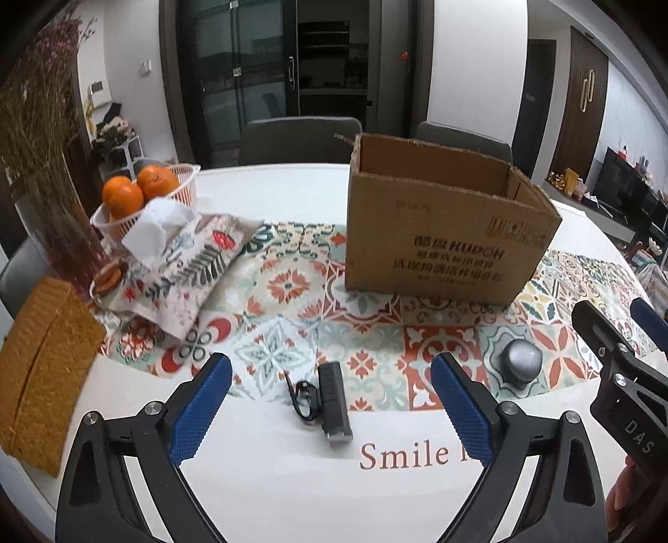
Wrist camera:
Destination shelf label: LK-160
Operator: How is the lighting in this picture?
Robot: Bright and fairly even
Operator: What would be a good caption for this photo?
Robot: A cardboard box, a basket of oranges and other items sit on a table with a patterned runner in a home.
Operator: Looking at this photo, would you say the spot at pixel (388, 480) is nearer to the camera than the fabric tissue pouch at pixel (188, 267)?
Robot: Yes.
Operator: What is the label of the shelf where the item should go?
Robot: LK-160
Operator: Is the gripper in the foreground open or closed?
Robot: The gripper is open, with its blue-padded fingers spread apart.
